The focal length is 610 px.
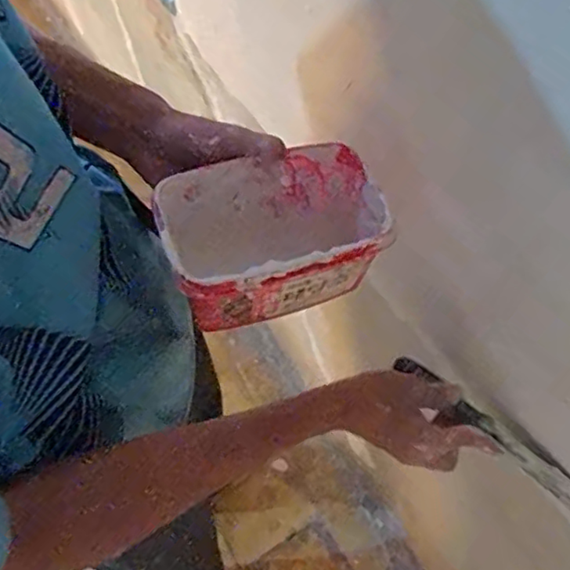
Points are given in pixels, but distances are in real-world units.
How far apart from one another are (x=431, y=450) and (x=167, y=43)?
33.22 inches

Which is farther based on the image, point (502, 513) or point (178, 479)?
point (502, 513)

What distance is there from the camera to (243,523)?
55.05 inches

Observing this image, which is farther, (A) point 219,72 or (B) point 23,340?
(A) point 219,72

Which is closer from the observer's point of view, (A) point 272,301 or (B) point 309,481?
(A) point 272,301

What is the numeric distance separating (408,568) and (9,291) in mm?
1183

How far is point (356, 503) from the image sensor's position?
4.514ft

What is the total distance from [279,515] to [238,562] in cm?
13.2

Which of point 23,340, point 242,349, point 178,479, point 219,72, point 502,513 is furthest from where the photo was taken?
point 242,349

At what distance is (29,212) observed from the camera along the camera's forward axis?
1.207ft

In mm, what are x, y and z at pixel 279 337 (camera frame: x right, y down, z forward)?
(-14, 135, 1564)

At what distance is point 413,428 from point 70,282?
0.975 ft

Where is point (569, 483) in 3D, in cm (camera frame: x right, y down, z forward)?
(23.5, 16.4, 49.9)

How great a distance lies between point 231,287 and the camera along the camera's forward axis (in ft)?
1.294

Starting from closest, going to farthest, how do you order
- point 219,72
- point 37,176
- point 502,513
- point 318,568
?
point 37,176 < point 502,513 < point 219,72 < point 318,568

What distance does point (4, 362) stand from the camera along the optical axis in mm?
383

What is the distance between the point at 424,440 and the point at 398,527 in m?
0.917

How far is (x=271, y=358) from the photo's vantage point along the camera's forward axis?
156.4cm

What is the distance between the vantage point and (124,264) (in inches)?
19.25

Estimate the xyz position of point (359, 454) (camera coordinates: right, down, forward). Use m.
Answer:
(0.166, 0.373, 1.346)

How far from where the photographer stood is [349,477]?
54.68 inches

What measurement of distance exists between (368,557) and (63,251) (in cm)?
115.5

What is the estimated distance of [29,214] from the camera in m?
0.369
